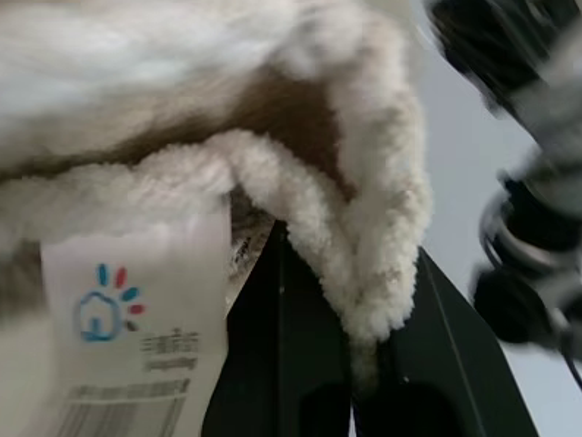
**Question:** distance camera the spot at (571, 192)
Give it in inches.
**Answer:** around 14.1 inches

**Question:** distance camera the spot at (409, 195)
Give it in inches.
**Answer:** around 2.7 inches

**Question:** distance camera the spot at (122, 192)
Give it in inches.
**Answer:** around 3.2 inches

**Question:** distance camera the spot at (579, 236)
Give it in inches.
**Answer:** around 15.4 inches

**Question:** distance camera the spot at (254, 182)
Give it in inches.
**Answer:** around 2.9 inches

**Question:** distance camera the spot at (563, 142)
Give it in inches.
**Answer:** around 12.8 inches

